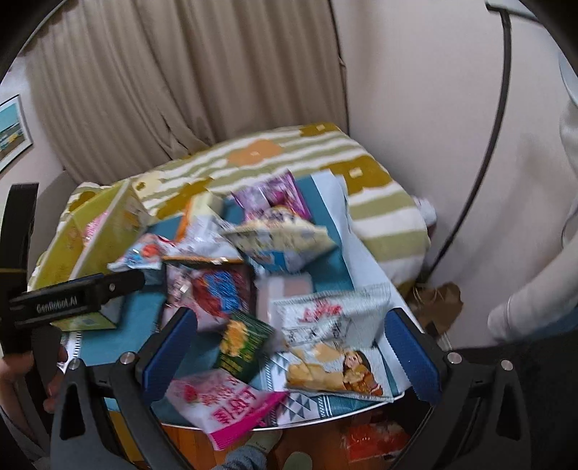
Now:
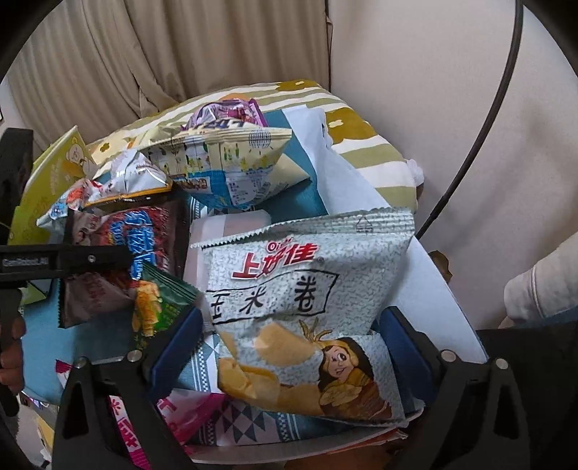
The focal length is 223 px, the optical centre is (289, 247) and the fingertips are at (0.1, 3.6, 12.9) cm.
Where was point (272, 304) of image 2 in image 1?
[321, 334]
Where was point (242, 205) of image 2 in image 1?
[293, 271]
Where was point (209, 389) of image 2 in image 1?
[272, 389]
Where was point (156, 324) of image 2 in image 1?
[242, 348]
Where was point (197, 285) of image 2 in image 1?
[271, 324]
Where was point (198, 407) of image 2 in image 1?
[268, 398]
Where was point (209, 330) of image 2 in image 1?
[279, 350]
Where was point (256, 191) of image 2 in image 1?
[303, 262]
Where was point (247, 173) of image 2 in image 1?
[299, 254]
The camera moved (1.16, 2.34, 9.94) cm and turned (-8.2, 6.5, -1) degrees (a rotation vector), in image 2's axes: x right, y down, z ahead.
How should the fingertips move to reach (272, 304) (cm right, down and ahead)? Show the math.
In image 1: (321, 334)
Lens distortion: too large to triangulate
Depth by eye ≈ 8.3 cm
Right of the camera = (x - centre x) * depth / focal length = (272 - 289) * 8.3 / 223 = -0.6 cm
Down from the camera = (y - centre y) * depth / focal length = (304 - 247) * 8.3 / 223 = 2.1 cm
From the fingertips = (right, down, depth) - fingertips = (-0.6, 2.1, 8.3) - (0.1, 3.6, 12.9) = (-0.7, -1.5, -4.6) cm
Between the fingers? no
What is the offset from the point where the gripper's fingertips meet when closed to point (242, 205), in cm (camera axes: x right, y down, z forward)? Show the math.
In image 1: (293, 271)
Lens distortion: small
Without the rotation = (293, 271) rotated by (8.2, -6.5, 1) degrees = (267, 239)
Parallax in y = 239 - 205 = 34 px
Pixels from centre = 239 - 247 = -8 px
Depth = (focal length * move down - pixels from centre * move ahead) / parallax = (223 * 2.34 - (-8) * 9.94) / 34 = (521.82 - (-79.52)) / 34 = 601.34 / 34 = 17.7 cm
Right of the camera ≈ -3.9 cm
Down from the camera ≈ -3.4 cm
From the fingertips = (right, down, depth) - fingertips = (-3.9, -3.4, 17.7) - (0.1, 3.6, 12.9) = (-4.0, -7.0, 4.8) cm
Between the fingers? no
